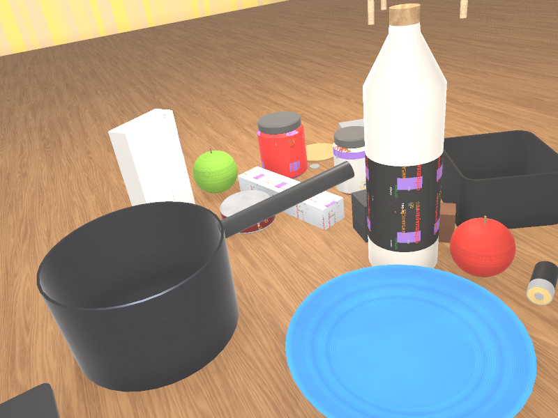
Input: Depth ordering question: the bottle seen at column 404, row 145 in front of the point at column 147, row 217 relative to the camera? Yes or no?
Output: yes
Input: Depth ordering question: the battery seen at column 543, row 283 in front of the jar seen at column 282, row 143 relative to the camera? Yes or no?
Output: yes
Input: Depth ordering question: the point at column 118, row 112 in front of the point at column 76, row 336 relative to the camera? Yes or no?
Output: no
